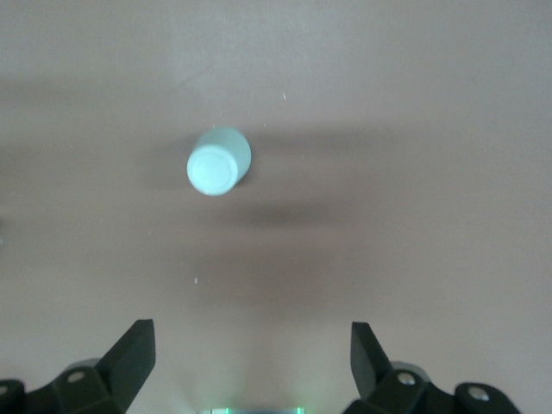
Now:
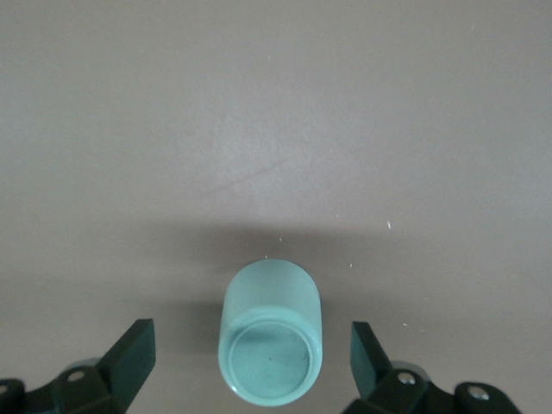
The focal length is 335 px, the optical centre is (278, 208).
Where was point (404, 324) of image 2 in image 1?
[302, 157]
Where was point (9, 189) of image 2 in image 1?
[52, 105]
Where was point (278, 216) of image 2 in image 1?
[216, 100]
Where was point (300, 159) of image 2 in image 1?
[223, 61]
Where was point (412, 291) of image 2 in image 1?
[304, 136]
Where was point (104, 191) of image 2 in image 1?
[108, 98]
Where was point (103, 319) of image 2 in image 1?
[128, 176]
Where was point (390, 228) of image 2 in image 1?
[285, 98]
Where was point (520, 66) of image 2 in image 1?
out of view
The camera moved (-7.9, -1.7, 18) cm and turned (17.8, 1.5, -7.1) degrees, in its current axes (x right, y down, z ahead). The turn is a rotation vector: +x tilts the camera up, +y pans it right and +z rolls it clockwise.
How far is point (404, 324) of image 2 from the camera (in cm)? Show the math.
Match in image 1: (302, 157)
Lens distortion: small
Corrected for the turn = (302, 157) rotated by (-17.8, -1.5, 7.1) degrees = (293, 264)
Shift in x = 293 − 404 = -111 px
Pixels from centre = 293 − 278 = 15 px
Depth = (focal length × move right − pixels from centre × move ahead) ÷ shift = (335 × (-7.9) − 15 × 18) ÷ (-111) = (-2646.5 − 270) ÷ (-111) = -2916.5 ÷ (-111) = 26.3 cm
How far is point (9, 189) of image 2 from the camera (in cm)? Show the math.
Match in image 1: (52, 105)
Lens distortion: small
Corrected for the turn = (52, 105) rotated by (-17.8, -1.5, 7.1) degrees = (60, 185)
Shift in x = 60 − 9 = 51 px
Pixels from centre = 60 − 278 = -218 px
Depth = (focal length × move right − pixels from centre × move ahead) ÷ shift = (335 × (-7.9) − (-218) × 18) ÷ 51 = (-2646.5 − (-3924)) ÷ 51 = 1277.5 ÷ 51 = 25.0 cm
